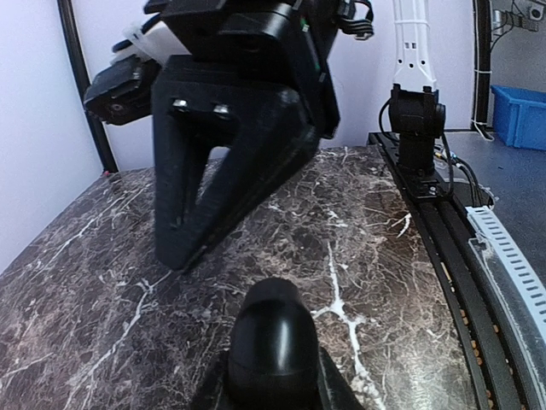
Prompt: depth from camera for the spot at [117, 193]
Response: 59.5cm

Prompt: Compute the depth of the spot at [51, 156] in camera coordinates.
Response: 57.6cm

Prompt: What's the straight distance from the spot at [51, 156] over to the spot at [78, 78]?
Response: 23.8cm

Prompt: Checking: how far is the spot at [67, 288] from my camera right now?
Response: 34.3cm

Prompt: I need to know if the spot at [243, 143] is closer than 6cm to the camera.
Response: no

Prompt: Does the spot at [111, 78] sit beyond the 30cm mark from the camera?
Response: no

